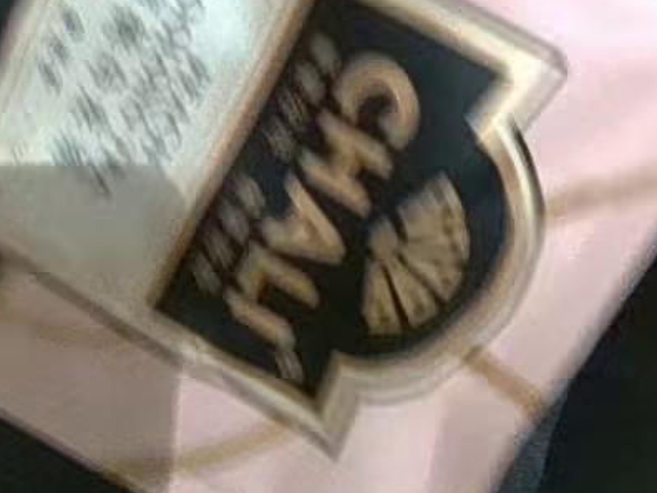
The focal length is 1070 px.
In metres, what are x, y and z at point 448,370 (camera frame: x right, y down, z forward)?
(0.013, 0.014, 0.124)

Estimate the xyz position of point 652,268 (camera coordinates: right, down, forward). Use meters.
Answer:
(0.036, 0.002, 0.128)

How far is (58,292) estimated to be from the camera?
0.414ft

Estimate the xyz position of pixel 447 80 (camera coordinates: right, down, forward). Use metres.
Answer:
(0.012, -0.018, 0.116)

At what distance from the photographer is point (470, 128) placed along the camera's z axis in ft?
0.385

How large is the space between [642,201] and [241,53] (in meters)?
0.046

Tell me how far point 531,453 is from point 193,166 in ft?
0.172

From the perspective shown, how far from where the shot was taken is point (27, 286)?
0.126 m

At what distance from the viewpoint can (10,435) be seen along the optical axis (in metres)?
0.131

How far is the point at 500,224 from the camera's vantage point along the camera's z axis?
0.120 m

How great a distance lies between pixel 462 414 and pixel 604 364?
18mm

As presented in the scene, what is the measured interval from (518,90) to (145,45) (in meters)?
0.041

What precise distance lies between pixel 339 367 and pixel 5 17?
5.6 cm

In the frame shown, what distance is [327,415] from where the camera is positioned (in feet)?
0.415

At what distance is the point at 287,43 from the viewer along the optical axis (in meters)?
0.117

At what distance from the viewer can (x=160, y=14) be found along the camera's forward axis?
0.118 metres

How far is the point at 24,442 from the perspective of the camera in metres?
0.131

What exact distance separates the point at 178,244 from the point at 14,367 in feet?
0.087
